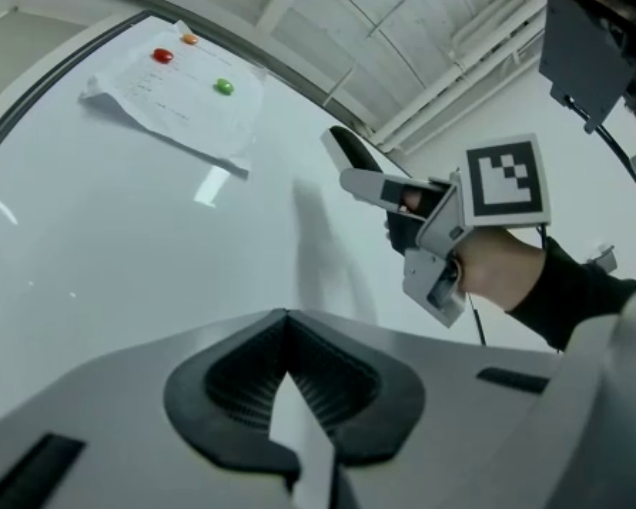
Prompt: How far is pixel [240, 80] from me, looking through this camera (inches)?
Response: About 10.8 inches.

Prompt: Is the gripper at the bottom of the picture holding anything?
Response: Nothing that I can clearly see.

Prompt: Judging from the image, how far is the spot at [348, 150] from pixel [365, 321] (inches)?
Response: About 8.6 inches.

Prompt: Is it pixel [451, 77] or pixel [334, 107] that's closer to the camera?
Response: Pixel [451, 77].

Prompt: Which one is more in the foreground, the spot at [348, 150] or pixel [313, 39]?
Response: The spot at [348, 150].

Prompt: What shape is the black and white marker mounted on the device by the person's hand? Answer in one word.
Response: Square

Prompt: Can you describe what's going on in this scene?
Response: A wrist or gripper camera looks across a glossy white surface with a sheet of paper near its far edge, and small red, orange and green pieces rest on the paper. On the right, a person in a dark sleeve has a hand in a grey and black gripper-like device bearing a black and white patterned marker. White walls and a ceiling with beams or pipes are visible behind.

